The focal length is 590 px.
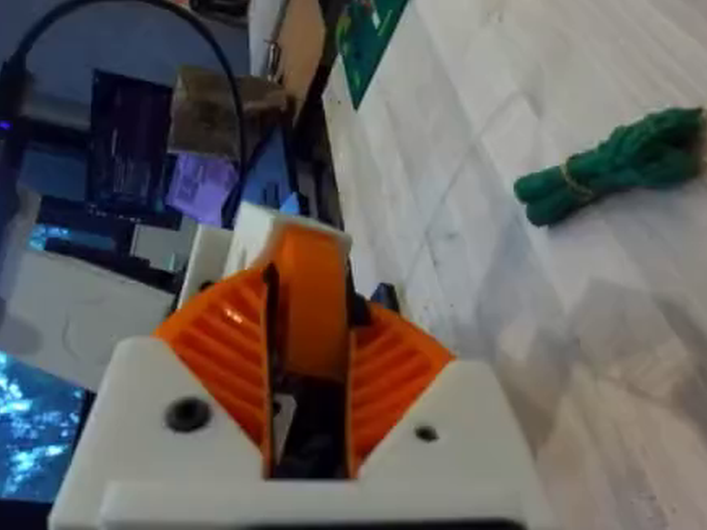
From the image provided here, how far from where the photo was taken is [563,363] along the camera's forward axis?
1.031ft

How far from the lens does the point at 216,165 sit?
1.75 meters

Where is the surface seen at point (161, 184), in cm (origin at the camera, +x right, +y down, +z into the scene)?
(-64.2, -27.0, 193.8)

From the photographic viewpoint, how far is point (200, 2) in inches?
116.22

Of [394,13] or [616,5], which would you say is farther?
[394,13]

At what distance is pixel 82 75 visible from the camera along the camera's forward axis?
9.491ft

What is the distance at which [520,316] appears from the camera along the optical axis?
352mm

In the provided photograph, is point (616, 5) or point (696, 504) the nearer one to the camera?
point (696, 504)

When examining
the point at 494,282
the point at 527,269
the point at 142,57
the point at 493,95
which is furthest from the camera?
the point at 142,57

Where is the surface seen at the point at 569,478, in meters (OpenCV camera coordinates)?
(0.102, 0.102, 0.295)

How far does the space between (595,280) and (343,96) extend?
52.7 cm

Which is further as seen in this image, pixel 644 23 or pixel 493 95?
pixel 493 95

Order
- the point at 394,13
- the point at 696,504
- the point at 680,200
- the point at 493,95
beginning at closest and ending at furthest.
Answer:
the point at 696,504
the point at 680,200
the point at 493,95
the point at 394,13

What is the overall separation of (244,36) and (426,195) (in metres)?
2.81

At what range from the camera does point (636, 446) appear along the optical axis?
0.27 metres

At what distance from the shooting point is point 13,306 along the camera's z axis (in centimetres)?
28.1

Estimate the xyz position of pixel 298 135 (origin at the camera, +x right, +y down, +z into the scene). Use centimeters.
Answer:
(-13.3, -31.0, 141.4)

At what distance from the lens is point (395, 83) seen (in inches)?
23.84

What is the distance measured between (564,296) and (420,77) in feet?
0.99

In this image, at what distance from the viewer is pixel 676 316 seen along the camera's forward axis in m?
0.26

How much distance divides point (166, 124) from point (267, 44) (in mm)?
486

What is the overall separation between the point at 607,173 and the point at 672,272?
0.05 m

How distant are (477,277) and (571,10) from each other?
0.559 ft
